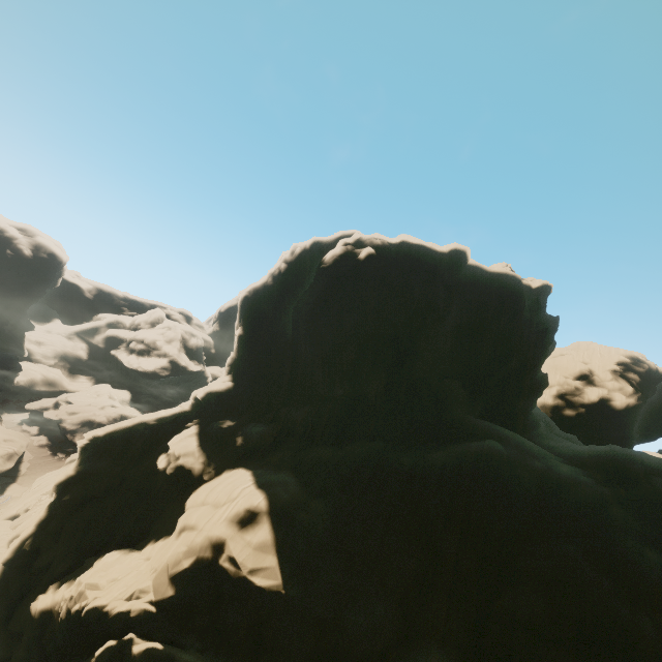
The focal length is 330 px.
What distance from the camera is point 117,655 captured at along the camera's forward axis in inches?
712

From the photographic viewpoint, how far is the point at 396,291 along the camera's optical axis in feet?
102

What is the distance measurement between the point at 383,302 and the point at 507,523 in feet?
63.5

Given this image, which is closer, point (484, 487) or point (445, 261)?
point (484, 487)

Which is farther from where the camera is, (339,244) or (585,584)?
(339,244)

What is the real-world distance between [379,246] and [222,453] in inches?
928

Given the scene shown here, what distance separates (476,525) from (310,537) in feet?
38.9

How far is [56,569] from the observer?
2408 cm

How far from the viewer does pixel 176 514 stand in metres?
25.0

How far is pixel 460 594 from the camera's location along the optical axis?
21.7 metres

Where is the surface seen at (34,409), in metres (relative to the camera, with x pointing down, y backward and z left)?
(13.88, -58.84, 52.68)

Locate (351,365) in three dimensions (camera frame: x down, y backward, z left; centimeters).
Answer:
(339, -3234, -197)

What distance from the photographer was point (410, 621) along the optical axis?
20.6 metres

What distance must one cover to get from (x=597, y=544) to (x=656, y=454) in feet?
224

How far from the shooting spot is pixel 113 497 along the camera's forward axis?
27.5 m

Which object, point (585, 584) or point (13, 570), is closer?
point (585, 584)

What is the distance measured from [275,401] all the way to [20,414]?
205 ft

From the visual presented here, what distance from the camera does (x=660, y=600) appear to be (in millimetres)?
17469

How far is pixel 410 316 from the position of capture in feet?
102

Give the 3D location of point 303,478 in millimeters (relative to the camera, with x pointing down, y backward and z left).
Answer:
(11975, -26891, 2227)

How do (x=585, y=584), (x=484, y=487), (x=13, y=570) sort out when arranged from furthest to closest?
(x=13, y=570) → (x=484, y=487) → (x=585, y=584)

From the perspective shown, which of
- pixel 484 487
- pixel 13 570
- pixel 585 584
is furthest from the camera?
pixel 13 570

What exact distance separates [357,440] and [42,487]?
36.9 m
